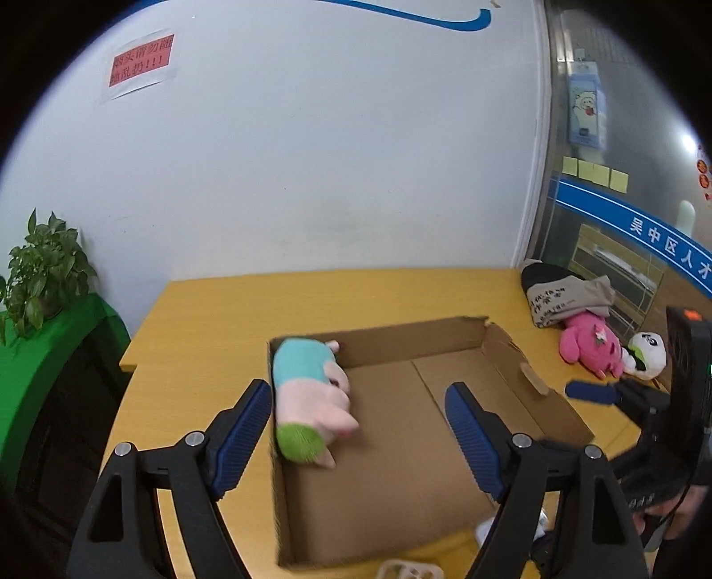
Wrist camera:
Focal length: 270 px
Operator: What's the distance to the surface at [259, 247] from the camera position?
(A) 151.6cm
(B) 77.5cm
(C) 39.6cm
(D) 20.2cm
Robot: (B)
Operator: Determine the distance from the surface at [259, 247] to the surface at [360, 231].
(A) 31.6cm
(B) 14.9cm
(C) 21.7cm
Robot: (A)
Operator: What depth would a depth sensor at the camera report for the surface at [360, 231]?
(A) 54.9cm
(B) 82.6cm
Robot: (B)
